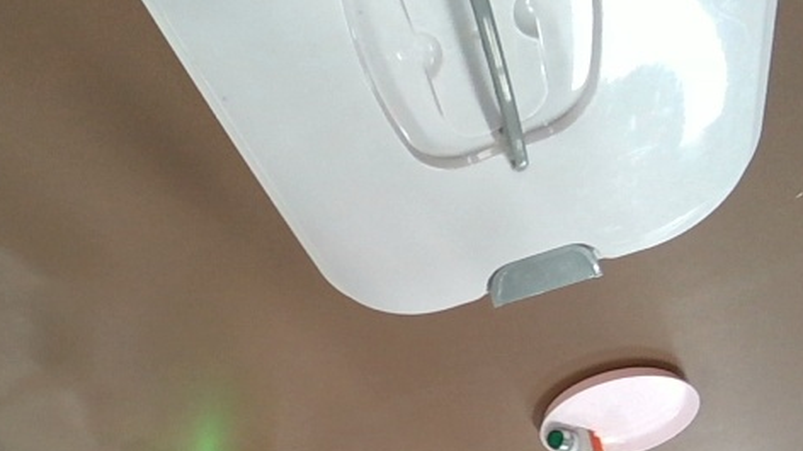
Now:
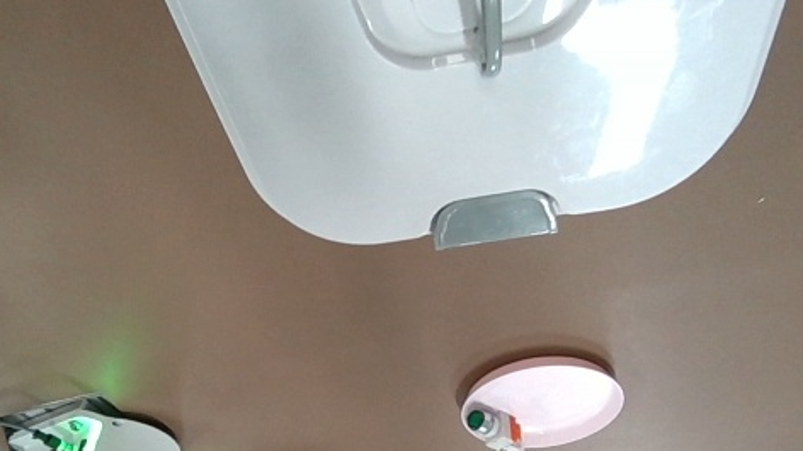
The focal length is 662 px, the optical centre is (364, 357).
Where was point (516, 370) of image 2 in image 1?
[587, 387]
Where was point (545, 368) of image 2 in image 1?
[615, 381]
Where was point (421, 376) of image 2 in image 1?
[496, 406]
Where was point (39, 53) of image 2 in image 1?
[124, 188]
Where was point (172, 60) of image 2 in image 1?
[235, 173]
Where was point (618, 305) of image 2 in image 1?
[677, 312]
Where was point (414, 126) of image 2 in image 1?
[459, 212]
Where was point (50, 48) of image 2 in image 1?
[132, 182]
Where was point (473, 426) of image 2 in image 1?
[554, 445]
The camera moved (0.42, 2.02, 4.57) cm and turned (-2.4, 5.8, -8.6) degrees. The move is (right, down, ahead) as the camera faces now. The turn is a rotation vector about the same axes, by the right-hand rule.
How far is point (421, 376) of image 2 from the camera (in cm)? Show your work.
In image 1: (496, 406)
Lens distortion: small
Without the rotation = (496, 406) rotated by (2.4, -5.8, 8.6) degrees = (421, 392)
Parallax in y = 392 - 376 = 16 px
Pixels from centre = 392 - 357 = 35 px
Depth = (focal length × move down - pixels from centre × move ahead) / parallax = (662 × 2.02 - 35 × 4.57) / 16 = (1337.24 - 159.95) / 16 = 1177.29 / 16 = 73.6 cm
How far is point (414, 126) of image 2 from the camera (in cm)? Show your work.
In image 1: (459, 212)
Lens distortion: small
Without the rotation = (459, 212) rotated by (2.4, -5.8, 8.6) degrees = (415, 195)
Parallax in y = 195 - 126 = 69 px
Pixels from centre = 195 - 357 = -162 px
Depth = (focal length × move down - pixels from centre × move ahead) / parallax = (662 × 2.02 - (-162) × 4.57) / 69 = (1337.24 - (-740.34)) / 69 = 2077.58 / 69 = 30.1 cm
